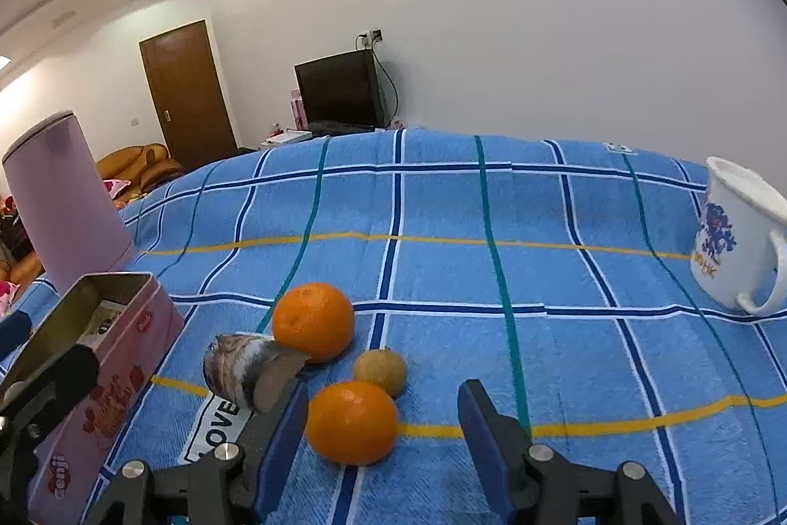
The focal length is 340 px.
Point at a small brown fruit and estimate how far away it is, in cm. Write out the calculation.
Location: (380, 372)
Endpoints: (358, 358), (406, 380)
Apparent span = √((406 − 358)² + (380 − 358)²) = 53 px
Physical span ≈ 2.5 cm
Distance from the camera = focal length × physical span ÷ apparent span = 340 × 2.5 ÷ 53 = 16.0 cm
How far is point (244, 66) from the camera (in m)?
2.623
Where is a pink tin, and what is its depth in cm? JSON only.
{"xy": [104, 361], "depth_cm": 15.1}
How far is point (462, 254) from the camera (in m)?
0.242
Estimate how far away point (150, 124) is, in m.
2.957
